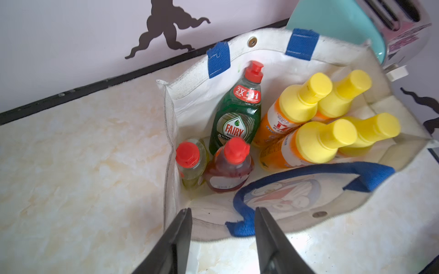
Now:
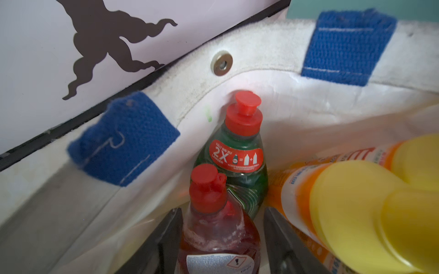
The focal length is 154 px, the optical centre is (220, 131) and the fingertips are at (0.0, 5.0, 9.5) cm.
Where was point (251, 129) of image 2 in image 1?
[258, 78]
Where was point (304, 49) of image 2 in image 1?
[287, 42]
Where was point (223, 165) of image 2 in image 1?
[240, 97]
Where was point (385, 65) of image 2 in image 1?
[316, 52]
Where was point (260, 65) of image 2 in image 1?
[268, 47]
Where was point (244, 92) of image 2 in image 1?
[256, 62]
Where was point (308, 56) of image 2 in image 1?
[288, 45]
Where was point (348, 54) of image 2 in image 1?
[303, 46]
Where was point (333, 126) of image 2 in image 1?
[297, 83]
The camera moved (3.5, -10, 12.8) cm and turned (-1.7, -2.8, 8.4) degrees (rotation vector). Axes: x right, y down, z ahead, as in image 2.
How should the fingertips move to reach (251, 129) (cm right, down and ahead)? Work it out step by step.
Match in image 1: (258, 78)
Lens distortion: small, but non-square pixels can throw off triangulation
Depth by eye ≈ 12.4 cm
Right of the camera = (x - centre x) × depth / focal length = (251 - 220) × 12.4 / 154 = 2.5 cm
Down from the camera = (y - centre y) × depth / focal length = (129 - 131) × 12.4 / 154 = -0.2 cm
Offset = (right, down, depth) - fingertips = (2.5, -0.2, 12.4) - (0.0, 5.0, 9.5) = (2.5, -5.2, 2.9) cm
Would closing now pinch that exact spot? no
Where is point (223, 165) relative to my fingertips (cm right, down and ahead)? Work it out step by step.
Match in image 1: (240, 97)
Lens distortion: small, but non-square pixels can throw off triangulation
Depth by eye ≈ 13.6 cm
Right of the camera ≈ 0.2 cm
Down from the camera ≈ 2.8 cm
Offset = (right, down, depth) - fingertips = (0.2, 2.8, 13.6) - (0.0, 5.0, 9.5) = (0.2, -2.2, 4.1) cm
Would closing now pinch that exact spot? no
